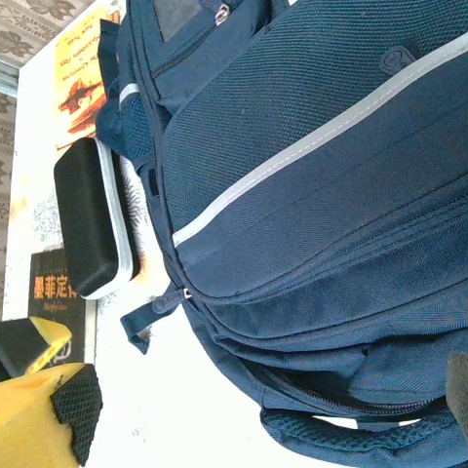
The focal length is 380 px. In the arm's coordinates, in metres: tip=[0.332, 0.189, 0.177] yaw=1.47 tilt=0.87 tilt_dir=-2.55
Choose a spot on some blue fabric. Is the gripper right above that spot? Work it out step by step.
Blue fabric: at (418, 241)
Where the gripper would land: (405, 344)
Gap right in the image ≈ 0.016 m
Gap up in the image ≈ 0.043 m
Image right, in the arm's axes = (cos(yaw), sin(yaw)) = (cos(1.47), sin(1.47)) = (0.101, 0.995)
Image up, in the arm's axes = (-sin(yaw), cos(yaw)) = (-0.995, 0.101)
Move = gap right × image right + gap up × image up = 0.016 × (0.101, 0.995) + 0.043 × (-0.995, 0.101) = (-0.041, 0.020) m
Goal = tip + move = (0.332, 0.189) + (-0.041, 0.020) = (0.291, 0.209) m
Length of the move = √((-0.041)² + 0.020²) = 0.046 m
Lined up (within 0.02 m)? 0.046 ≥ 0.02, so no
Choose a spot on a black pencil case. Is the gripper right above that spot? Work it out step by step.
Black pencil case: at (97, 236)
Where the gripper would land: (405, 344)
Gap right in the image ≈ -0.292 m
Gap up in the image ≈ 0.087 m
Image right, in the arm's axes = (cos(yaw), sin(yaw)) = (cos(1.47), sin(1.47)) = (0.101, 0.995)
Image up, in the arm's axes = (-sin(yaw), cos(yaw)) = (-0.995, 0.101)
Move = gap right × image right + gap up × image up = -0.292 × (0.101, 0.995) + 0.087 × (-0.995, 0.101) = (-0.116, -0.282) m
Goal = tip + move = (0.332, 0.189) + (-0.116, -0.282) = (0.216, -0.093) m
Length of the move = √((-0.116)² + (-0.282)²) = 0.305 m
Lined up (within 0.02 m)? 0.305 ≥ 0.02, so no
